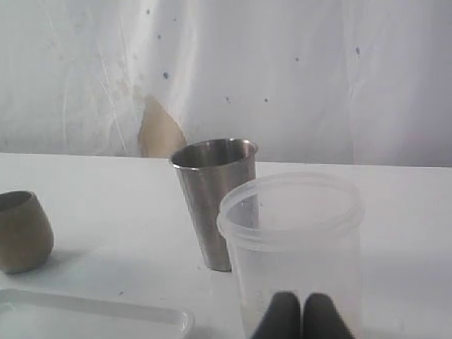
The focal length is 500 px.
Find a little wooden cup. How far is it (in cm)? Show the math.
Location: (12, 231)
Edges: (0, 194), (26, 271)
Apparent span = sqrt((26 - 0)^2 + (271 - 194)^2) = 81 px
Actual span ≈ 9.4 cm
Depth = focal length * actual span / apparent span = 500 * 9.4 / 81 = 58.0 cm
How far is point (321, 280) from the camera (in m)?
0.318
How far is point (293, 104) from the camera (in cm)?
83.4
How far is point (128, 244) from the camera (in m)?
0.622
